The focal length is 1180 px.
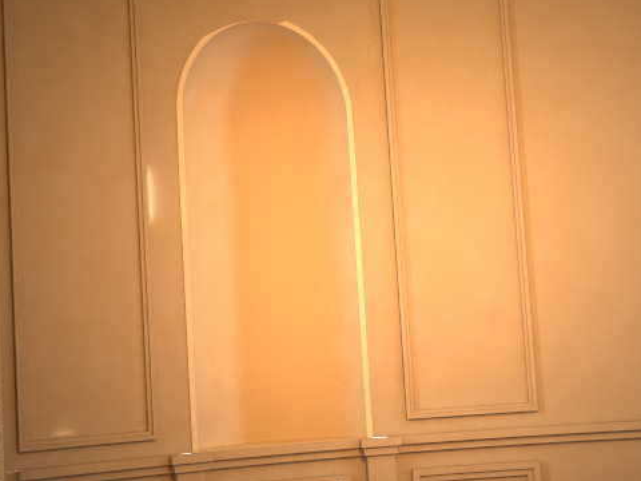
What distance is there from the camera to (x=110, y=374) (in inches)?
230

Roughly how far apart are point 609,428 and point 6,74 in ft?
11.6

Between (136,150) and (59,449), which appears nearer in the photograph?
(59,449)

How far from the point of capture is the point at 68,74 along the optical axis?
593 centimetres

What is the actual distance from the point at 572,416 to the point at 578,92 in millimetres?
1754

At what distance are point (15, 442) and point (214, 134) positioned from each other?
2.08 metres

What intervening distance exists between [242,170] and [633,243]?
2211mm

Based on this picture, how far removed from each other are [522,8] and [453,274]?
1.53 metres

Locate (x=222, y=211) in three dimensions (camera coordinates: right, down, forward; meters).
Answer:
(-0.54, -0.16, 6.65)

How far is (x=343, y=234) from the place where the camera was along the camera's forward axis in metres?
6.51

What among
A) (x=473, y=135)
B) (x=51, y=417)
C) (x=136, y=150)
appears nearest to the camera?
(x=51, y=417)

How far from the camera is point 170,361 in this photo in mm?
5997

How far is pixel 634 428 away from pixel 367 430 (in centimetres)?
141

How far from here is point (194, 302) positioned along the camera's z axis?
6358 millimetres

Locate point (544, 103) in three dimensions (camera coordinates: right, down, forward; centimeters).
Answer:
(123, -75, 645)

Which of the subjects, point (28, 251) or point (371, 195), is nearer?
point (28, 251)

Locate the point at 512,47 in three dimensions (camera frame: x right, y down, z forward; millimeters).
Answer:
(1059, -1065, 6505)

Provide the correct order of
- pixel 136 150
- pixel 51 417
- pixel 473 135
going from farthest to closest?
pixel 473 135
pixel 136 150
pixel 51 417

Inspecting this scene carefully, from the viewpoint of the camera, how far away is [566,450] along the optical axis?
20.5 ft

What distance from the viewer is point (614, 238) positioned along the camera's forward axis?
20.6 feet

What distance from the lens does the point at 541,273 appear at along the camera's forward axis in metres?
6.36

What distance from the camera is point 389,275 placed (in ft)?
20.9

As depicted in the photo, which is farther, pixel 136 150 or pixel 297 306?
pixel 297 306
